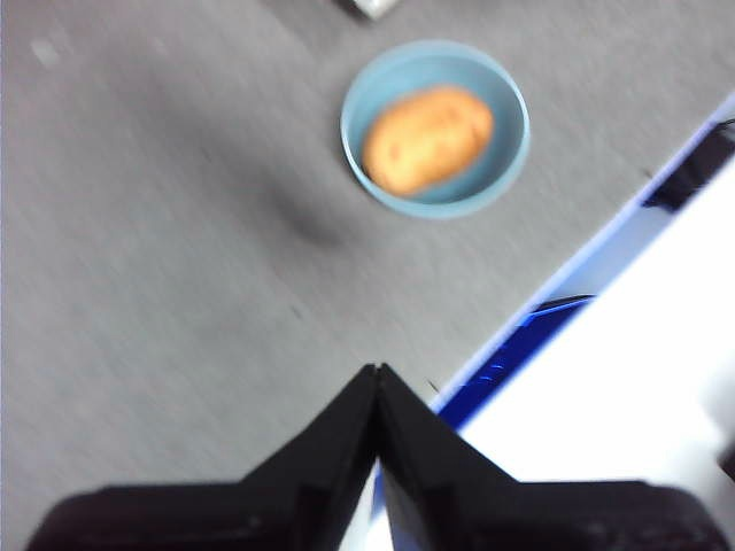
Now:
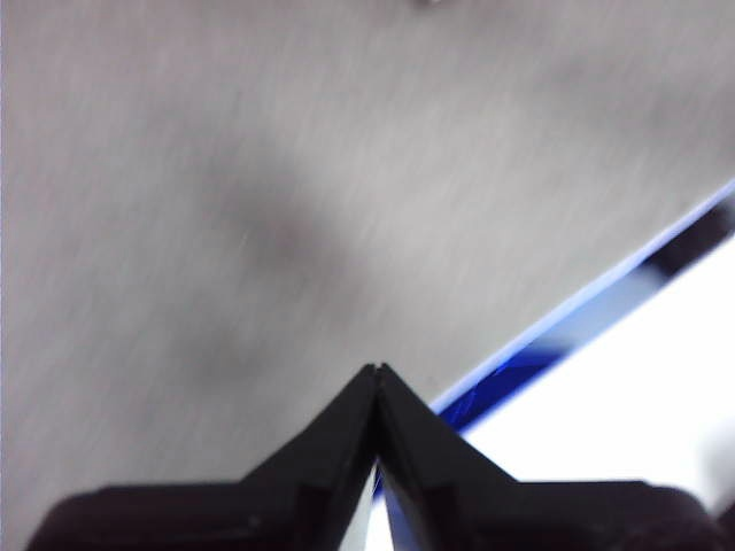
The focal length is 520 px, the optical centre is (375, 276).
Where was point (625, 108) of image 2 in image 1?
[585, 74]
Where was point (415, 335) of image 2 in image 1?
[414, 332]
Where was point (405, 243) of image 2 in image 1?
[392, 246]
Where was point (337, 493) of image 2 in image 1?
on the gripper
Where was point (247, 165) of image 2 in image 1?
[232, 198]
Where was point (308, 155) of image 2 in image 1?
[286, 178]
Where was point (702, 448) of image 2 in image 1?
[704, 395]
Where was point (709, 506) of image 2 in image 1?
[718, 449]
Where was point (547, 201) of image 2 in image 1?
[521, 181]
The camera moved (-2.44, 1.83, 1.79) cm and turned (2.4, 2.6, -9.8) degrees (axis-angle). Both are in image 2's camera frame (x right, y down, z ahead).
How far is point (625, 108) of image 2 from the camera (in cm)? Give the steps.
In image 1: (585, 74)
Lens distortion: small
With the camera's turn undone = (585, 74) rotated by (-2.4, -2.6, 9.8) degrees = (584, 137)
Parallax in x = 584 - 625 = -41 px
Pixels from centre = 584 - 375 = 209 px
Depth = (focal length * move right - pixels from centre * move ahead) / parallax = (520 * (-2.44) - 209 * 1.79) / (-41) = (-1268.8 - 374.11) / (-41) = -1642.91 / (-41) = 40.1 cm
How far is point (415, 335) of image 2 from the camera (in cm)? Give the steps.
In image 1: (414, 332)
Lens distortion: small
With the camera's turn undone = (414, 332) rotated by (-2.4, -2.6, 9.8) degrees = (379, 358)
Parallax in x = 379 - 415 = -36 px
Pixels from centre = 379 - 375 = 4 px
Depth = (focal length * move right - pixels from centre * move ahead) / parallax = (520 * (-2.44) - 4 * 1.79) / (-36) = (-1268.8 - 7.16) / (-36) = -1275.96 / (-36) = 35.4 cm
